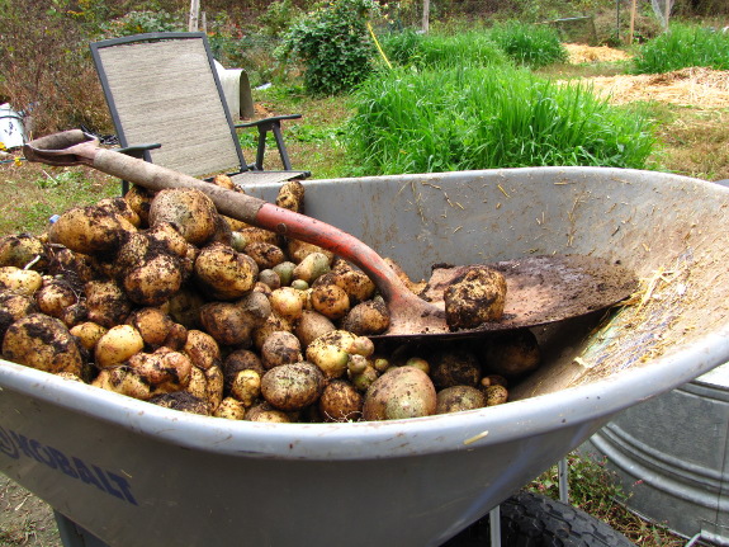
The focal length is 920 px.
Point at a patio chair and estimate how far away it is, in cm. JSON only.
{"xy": [181, 107], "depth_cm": 376.7}
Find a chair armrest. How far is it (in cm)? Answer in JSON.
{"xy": [268, 121], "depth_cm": 375.0}
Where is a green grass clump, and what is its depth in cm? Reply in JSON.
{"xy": [488, 125], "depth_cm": 363.7}
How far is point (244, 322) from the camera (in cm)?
226.5
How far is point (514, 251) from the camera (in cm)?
249.8
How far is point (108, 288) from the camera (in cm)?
220.9
